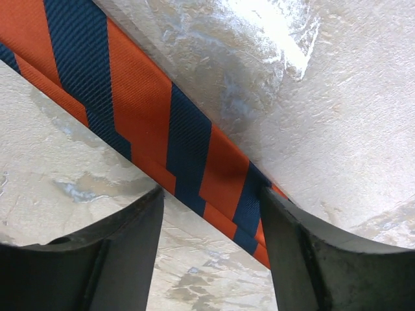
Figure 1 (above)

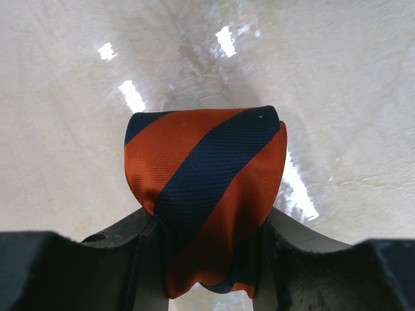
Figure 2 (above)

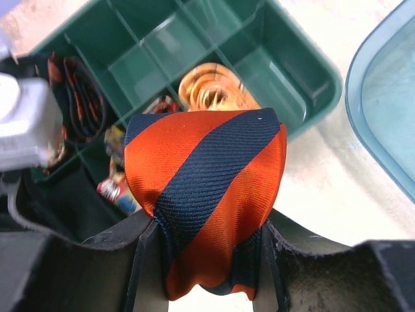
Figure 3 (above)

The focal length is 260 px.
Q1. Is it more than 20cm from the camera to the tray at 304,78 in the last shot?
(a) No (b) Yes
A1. b

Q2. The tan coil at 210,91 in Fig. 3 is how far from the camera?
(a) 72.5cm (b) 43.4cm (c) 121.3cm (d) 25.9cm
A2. d

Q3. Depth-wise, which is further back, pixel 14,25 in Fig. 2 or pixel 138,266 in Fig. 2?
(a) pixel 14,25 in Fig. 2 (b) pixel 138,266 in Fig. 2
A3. a

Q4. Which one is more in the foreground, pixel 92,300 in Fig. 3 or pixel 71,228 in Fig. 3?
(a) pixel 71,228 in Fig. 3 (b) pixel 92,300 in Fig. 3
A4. b

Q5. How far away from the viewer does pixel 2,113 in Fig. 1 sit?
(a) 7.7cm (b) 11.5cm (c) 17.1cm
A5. b

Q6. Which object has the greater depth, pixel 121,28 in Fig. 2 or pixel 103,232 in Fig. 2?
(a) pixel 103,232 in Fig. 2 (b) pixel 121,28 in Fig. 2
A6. b

